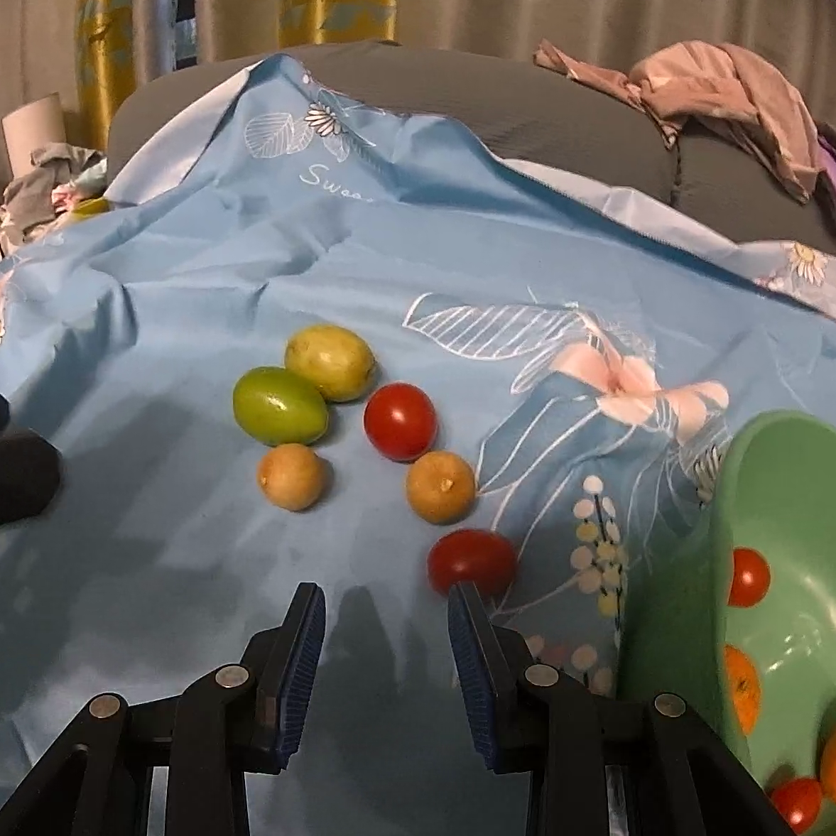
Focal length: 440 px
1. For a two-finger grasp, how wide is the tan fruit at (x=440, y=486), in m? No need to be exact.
0.03 m.
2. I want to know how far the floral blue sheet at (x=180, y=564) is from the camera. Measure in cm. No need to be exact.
15 cm.
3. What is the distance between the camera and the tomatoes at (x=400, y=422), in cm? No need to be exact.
17 cm.
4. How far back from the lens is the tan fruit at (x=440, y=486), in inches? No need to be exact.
6 in.
